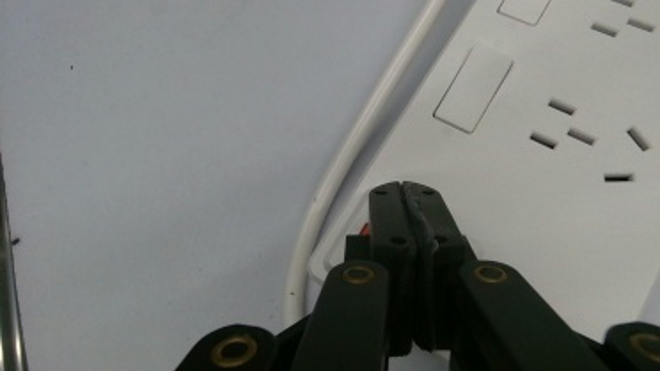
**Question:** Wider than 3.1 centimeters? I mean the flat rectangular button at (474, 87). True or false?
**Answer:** false

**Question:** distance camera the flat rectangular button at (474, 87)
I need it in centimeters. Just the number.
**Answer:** 12.3

